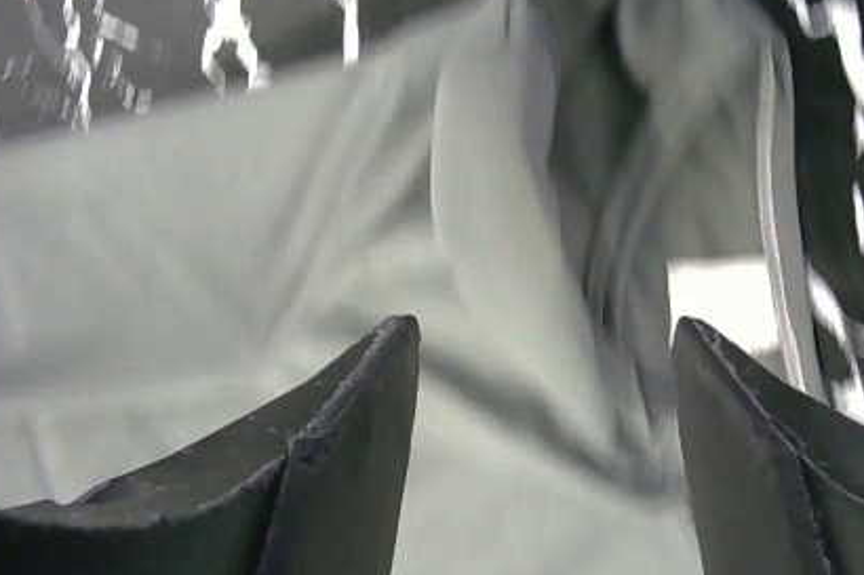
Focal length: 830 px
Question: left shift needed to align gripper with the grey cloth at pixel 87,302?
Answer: yes

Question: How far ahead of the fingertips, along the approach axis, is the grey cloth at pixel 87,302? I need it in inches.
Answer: 4.1 inches

